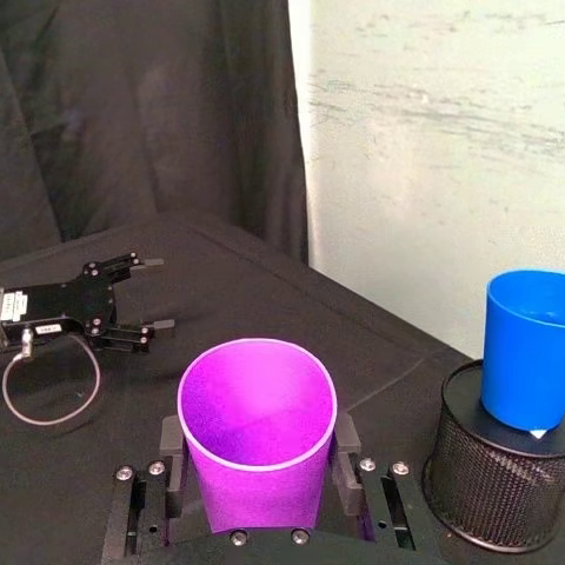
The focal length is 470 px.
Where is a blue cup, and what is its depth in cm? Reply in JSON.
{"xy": [538, 347], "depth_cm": 23.8}
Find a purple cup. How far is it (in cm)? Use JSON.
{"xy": [258, 436], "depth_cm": 18.2}
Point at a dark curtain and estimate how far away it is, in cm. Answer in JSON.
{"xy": [84, 117], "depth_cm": 76.4}
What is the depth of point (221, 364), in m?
0.17
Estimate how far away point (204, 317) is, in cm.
57.9
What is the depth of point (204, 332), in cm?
55.0
